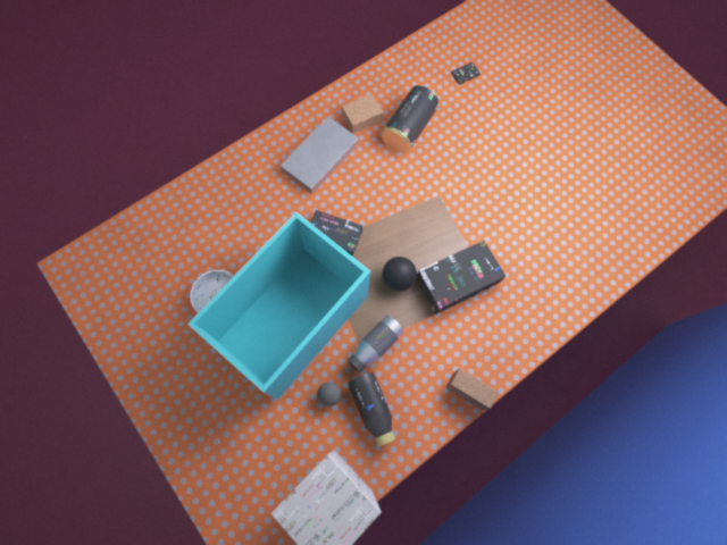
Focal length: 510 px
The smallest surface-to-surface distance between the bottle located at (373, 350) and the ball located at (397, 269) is 4.6 centimeters.
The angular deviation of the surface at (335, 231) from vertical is 90°.
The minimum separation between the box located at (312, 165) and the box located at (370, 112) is 1.2 centimeters.
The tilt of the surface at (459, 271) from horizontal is 0°.
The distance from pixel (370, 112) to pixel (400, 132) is 9.1 centimeters.
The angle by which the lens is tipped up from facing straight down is 18°.
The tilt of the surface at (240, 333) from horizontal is 0°.
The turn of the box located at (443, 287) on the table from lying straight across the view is 26°.
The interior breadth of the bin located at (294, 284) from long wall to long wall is 13.9 centimeters.
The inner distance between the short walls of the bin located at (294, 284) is 22.2 centimeters.
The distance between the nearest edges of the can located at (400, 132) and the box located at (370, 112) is 2.1 centimeters.
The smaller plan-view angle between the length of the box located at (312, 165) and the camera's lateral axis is 51°.
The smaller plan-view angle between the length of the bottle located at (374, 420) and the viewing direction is 26°.
